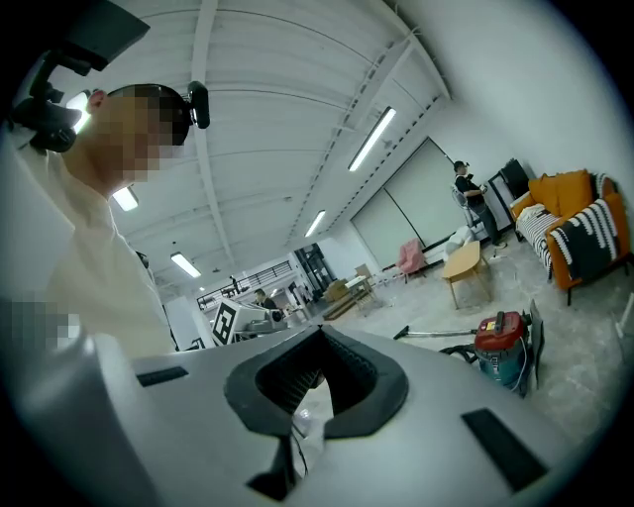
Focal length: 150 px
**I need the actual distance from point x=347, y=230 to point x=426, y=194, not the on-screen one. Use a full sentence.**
Point x=426, y=194 lies at a distance from point x=347, y=230 of about 2.88 meters.

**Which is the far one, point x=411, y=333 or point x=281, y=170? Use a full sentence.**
Comparing point x=281, y=170 and point x=411, y=333, the more distant object is point x=281, y=170.

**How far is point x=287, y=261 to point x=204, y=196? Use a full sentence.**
The actual distance between point x=287, y=261 and point x=204, y=196 is close to 4.37 meters.

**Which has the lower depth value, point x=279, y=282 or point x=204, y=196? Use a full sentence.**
Comparing point x=279, y=282 with point x=204, y=196, the nearer to the camera is point x=204, y=196.

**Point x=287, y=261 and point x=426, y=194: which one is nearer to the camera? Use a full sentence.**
Out of point x=287, y=261 and point x=426, y=194, closest to the camera is point x=426, y=194.

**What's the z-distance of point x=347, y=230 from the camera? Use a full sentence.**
In this image, the depth of point x=347, y=230 is roughly 5.37 meters.

